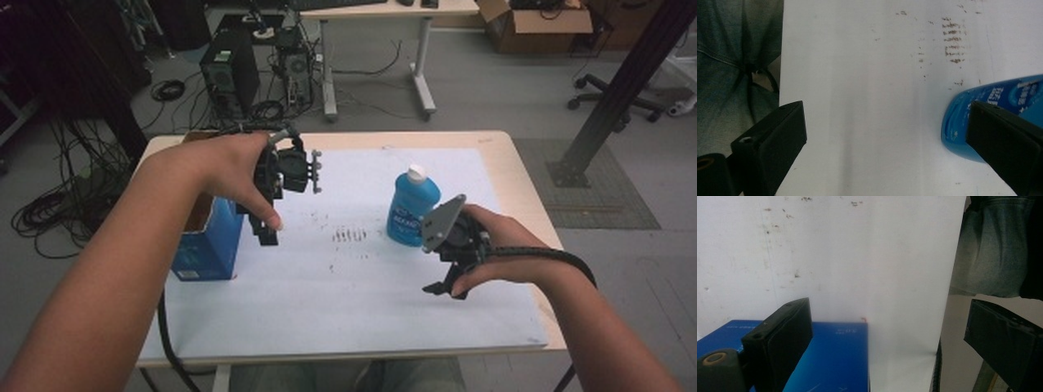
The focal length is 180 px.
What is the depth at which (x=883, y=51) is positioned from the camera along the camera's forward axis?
0.243 metres

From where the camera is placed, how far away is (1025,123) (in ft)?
0.232

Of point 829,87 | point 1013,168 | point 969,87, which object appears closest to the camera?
point 1013,168

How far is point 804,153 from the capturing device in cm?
20.7

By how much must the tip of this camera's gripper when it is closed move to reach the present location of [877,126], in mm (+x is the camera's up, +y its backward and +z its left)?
(-30, -114, -1)

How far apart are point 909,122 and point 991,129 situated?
15.5cm

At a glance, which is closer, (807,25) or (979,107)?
(979,107)

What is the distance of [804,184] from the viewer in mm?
202

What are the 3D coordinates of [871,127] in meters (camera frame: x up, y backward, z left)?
(-0.038, -0.225, -0.003)

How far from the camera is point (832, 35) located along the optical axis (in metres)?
0.234

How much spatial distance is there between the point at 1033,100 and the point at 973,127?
0.088m

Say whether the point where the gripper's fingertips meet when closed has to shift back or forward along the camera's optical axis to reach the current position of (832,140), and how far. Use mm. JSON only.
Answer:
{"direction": "forward", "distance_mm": 102}

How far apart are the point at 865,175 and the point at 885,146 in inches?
1.64

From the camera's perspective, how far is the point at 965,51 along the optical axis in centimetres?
26.5

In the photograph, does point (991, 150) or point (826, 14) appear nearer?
point (991, 150)

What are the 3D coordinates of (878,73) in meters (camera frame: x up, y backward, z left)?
(0.032, -0.237, -0.012)

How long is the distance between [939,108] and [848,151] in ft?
0.445

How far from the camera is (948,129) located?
222 mm

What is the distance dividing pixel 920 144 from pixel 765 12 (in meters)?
0.373

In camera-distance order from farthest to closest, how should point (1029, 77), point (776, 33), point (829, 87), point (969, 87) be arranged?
1. point (776, 33)
2. point (969, 87)
3. point (829, 87)
4. point (1029, 77)

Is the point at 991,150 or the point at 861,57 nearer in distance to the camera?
the point at 991,150

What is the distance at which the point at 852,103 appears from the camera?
8.88 inches

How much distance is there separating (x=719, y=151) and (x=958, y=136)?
0.352m

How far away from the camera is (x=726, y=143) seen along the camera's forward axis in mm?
283

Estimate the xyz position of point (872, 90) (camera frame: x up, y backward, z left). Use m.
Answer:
(0.009, -0.232, -0.004)

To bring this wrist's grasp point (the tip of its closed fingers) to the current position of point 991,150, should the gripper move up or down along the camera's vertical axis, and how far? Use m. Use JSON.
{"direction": "down", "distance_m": 0.018}

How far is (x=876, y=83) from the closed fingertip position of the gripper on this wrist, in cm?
12.5
